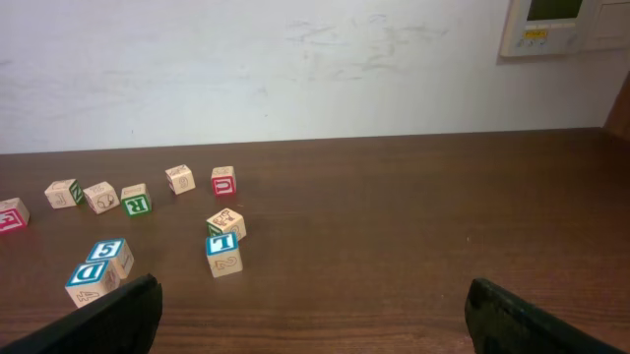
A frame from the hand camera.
**Question:** Depth estimate for the green-marked cube located at 134,195, please. Give it in cm. No need to be exact.
**Answer:** 42 cm.

**Question:** Should the TCP slide left or right to align with the green-marked cube located at 134,195?
**Answer:** Left.

